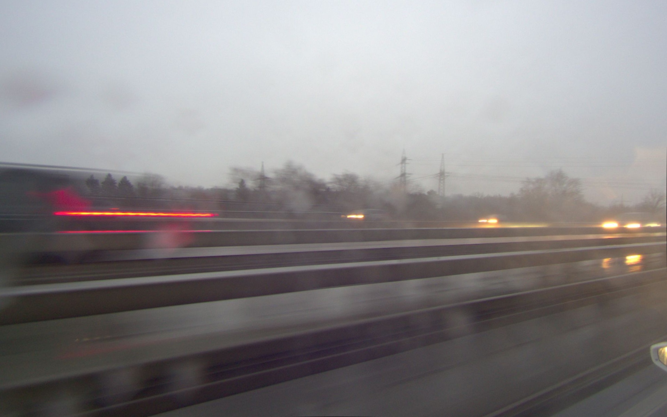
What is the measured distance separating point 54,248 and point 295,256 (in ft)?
7.75

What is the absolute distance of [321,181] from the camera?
43.1 meters

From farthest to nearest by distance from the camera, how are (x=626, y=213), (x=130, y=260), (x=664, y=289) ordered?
(x=626, y=213) → (x=664, y=289) → (x=130, y=260)

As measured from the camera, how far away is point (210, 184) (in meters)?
5.71

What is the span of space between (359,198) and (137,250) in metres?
39.0

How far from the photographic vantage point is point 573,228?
7.18 metres

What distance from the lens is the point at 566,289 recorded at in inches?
152

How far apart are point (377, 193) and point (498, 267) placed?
42026 mm

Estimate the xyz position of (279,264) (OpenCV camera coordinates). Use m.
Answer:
(-0.68, 0.63, 4.16)

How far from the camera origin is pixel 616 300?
17.9ft

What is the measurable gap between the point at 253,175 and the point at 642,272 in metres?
40.6

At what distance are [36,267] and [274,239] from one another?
214 centimetres

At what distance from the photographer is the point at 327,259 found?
4606 millimetres

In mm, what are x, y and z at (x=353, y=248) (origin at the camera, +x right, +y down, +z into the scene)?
(246, 507, 4826)

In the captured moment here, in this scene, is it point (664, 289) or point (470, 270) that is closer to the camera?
point (470, 270)

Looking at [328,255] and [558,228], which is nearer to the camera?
[328,255]

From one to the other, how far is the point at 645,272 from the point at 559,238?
8.76ft

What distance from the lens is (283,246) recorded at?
3.88m

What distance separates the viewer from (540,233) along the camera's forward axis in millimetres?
6524

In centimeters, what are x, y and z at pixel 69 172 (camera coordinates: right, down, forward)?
(-368, -51, 472)

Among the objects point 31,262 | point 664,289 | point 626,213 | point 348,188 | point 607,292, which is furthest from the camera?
point 348,188

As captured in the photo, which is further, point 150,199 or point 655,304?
point 655,304

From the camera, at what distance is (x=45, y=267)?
10.2ft
